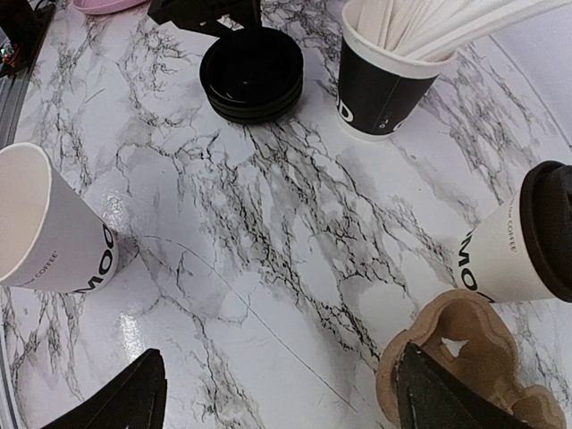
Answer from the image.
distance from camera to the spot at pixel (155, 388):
0.08 m
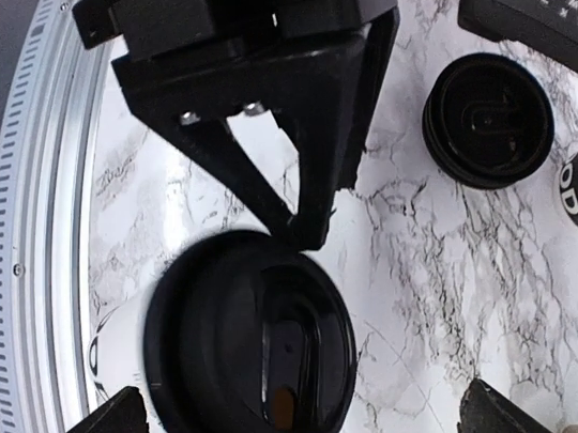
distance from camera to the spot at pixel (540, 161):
0.20 m
